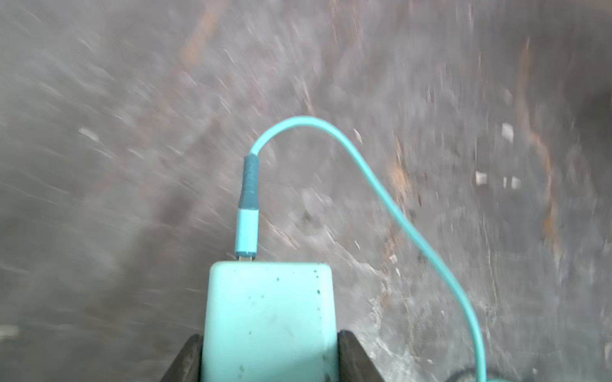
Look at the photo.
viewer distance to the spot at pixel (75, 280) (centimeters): 13.2
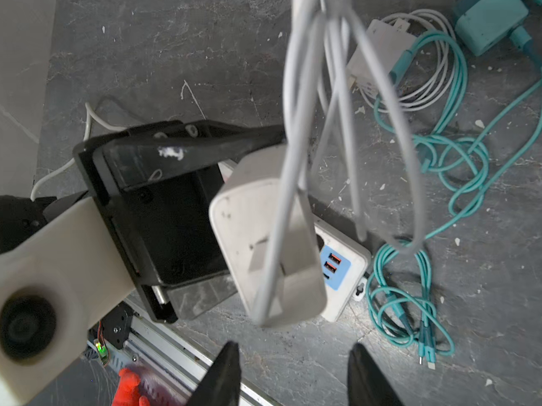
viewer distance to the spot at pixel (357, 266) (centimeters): 27.7
